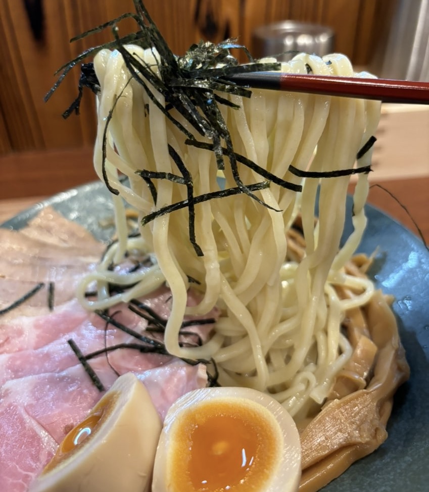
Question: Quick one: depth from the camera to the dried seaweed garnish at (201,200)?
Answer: 24 centimeters

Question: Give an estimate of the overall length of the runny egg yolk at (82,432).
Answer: 4 centimeters

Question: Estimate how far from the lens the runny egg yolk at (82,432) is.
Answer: 24 centimeters

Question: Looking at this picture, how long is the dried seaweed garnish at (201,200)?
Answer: 5 centimeters

